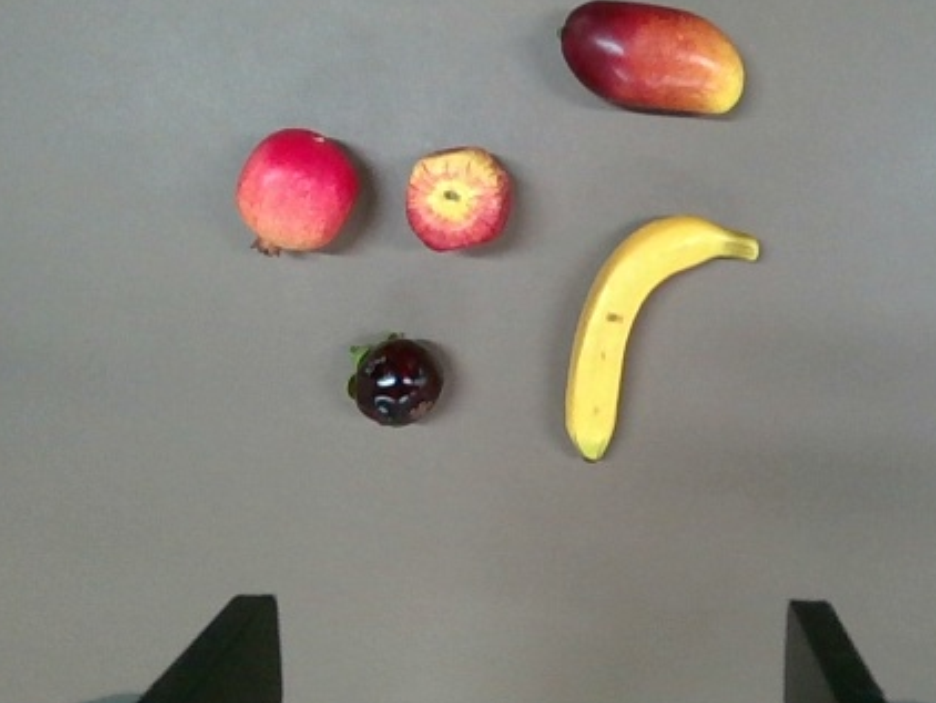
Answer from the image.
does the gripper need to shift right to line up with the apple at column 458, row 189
no

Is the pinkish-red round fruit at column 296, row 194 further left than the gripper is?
yes

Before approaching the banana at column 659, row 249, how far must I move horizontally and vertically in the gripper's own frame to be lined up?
The alignment correction needed for the banana at column 659, row 249 in the gripper's frame is 5.9 centimeters right and 7.3 centimeters up.

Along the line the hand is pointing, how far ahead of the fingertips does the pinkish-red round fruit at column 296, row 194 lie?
38.5 centimeters from the fingertips.

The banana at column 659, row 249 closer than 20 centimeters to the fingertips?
no

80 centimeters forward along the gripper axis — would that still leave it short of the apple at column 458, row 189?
no

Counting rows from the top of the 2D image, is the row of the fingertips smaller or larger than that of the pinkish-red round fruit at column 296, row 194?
The row number is larger for the fingertips.

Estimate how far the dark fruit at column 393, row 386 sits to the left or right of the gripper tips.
11.9 centimeters left.

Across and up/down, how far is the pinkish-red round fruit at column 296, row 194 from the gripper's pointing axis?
The gripper should go 17.2 centimeters left and 10.8 centimeters up.

